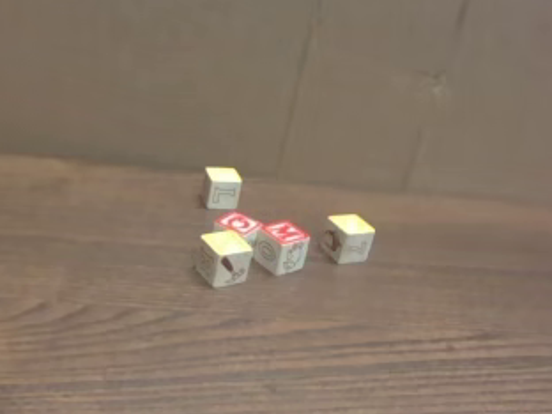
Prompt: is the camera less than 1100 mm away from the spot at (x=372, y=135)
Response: Yes.

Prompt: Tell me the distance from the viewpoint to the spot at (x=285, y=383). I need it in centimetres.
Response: The camera is 35.6 cm from the spot at (x=285, y=383).

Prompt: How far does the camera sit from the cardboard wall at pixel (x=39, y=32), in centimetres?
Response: Roughly 53.9 cm.

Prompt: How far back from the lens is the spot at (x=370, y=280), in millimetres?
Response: The depth is 491 mm.

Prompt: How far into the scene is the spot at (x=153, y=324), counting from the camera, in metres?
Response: Somewhere near 0.376 m.

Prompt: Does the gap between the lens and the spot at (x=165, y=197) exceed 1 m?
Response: No.

